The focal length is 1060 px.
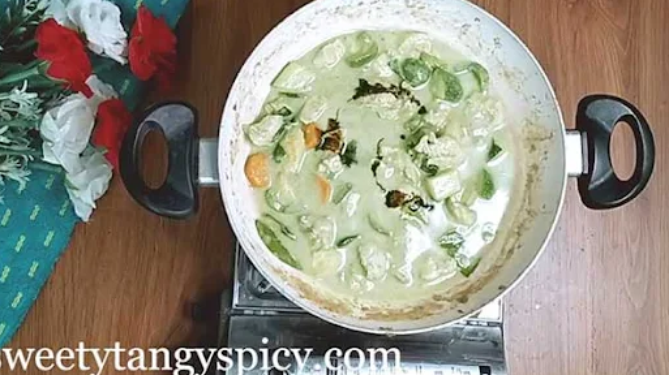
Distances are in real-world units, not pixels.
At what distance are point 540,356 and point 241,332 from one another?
0.27 metres

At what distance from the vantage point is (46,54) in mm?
867

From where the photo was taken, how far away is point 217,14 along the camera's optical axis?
0.96 m

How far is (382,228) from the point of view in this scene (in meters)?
0.83

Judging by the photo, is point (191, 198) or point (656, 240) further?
point (656, 240)

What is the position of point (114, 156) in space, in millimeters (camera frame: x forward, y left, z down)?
(903, 188, -26)

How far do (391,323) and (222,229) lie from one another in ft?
0.68

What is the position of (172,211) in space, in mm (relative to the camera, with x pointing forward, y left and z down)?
(769, 118, 18)

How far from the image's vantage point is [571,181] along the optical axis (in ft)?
3.10

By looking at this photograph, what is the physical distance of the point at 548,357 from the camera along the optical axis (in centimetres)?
93

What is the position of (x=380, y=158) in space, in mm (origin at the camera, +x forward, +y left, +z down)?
(834, -36, -23)

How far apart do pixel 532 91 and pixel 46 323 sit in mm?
462

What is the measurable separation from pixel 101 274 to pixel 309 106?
0.25m

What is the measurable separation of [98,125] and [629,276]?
1.58ft

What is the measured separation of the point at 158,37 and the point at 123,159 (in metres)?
0.18

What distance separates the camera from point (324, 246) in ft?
2.70

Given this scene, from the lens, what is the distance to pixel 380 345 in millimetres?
870

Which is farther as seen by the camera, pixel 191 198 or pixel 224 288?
pixel 224 288

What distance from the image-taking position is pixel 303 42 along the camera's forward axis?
0.85 metres

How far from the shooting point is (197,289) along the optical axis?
0.93m
